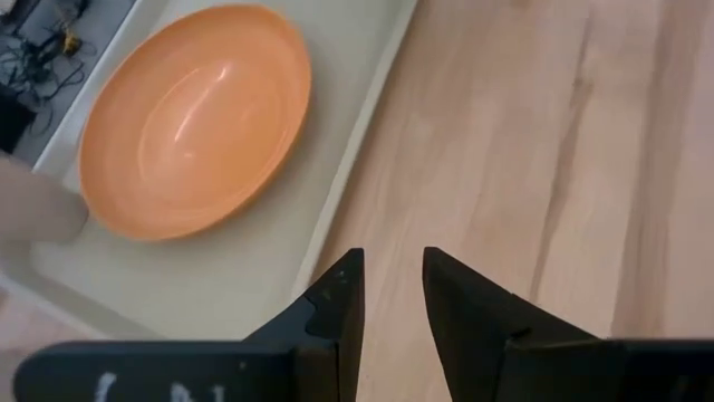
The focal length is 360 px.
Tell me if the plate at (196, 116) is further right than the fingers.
No
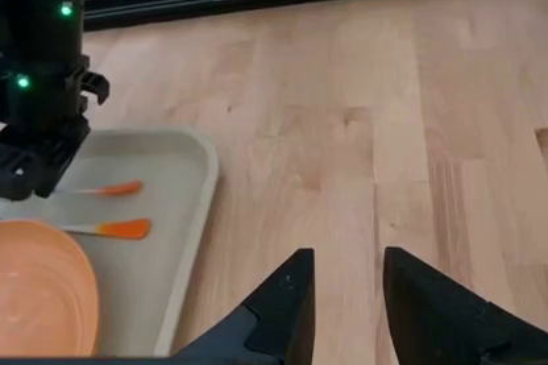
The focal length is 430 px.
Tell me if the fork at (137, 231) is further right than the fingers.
No
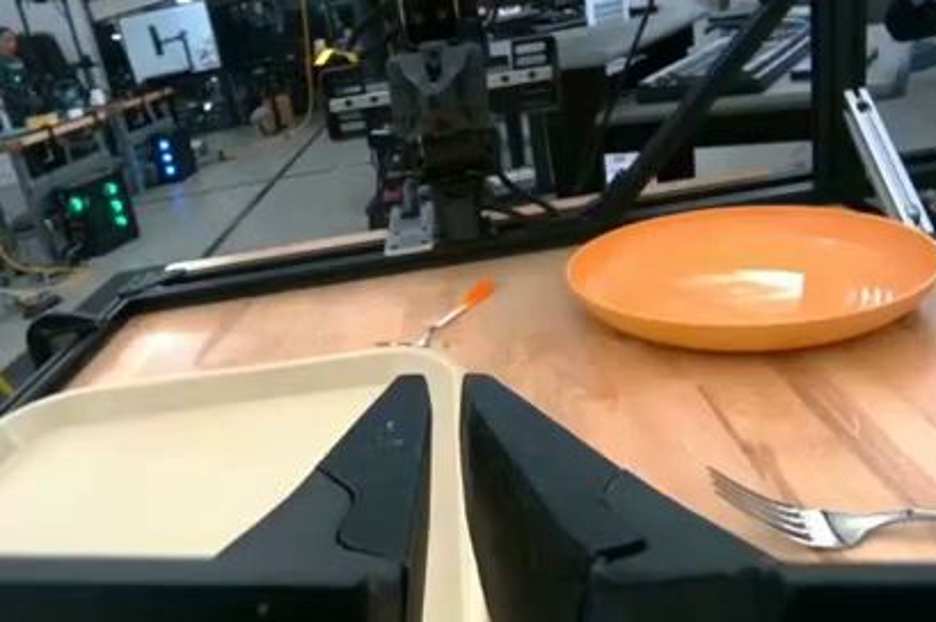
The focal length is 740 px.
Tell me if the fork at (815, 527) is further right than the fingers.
Yes
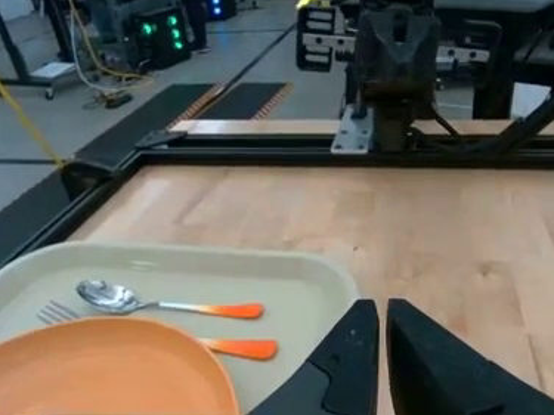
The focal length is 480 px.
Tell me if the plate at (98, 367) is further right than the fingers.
No
